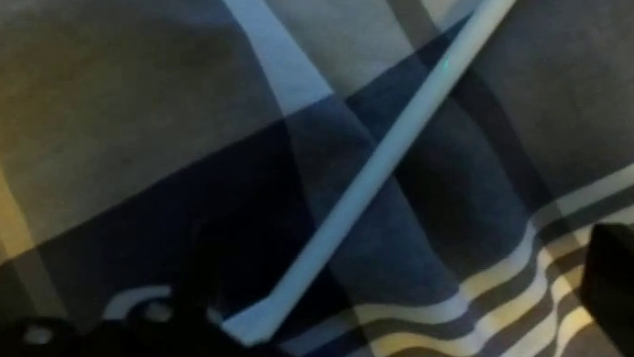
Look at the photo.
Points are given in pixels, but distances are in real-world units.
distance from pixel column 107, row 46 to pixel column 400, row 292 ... 9.9 centimeters.
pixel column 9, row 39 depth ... 15.9 centimeters.
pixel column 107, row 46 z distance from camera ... 16.2 centimeters.
